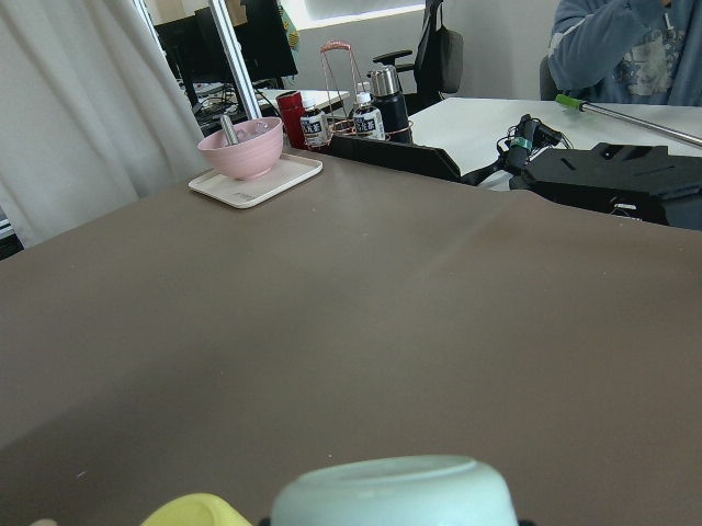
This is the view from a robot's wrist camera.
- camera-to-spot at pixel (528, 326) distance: 52.1 centimeters
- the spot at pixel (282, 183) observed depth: 106.7 centimeters
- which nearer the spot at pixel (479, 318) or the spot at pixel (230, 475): the spot at pixel (230, 475)
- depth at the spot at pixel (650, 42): 127.7 centimeters
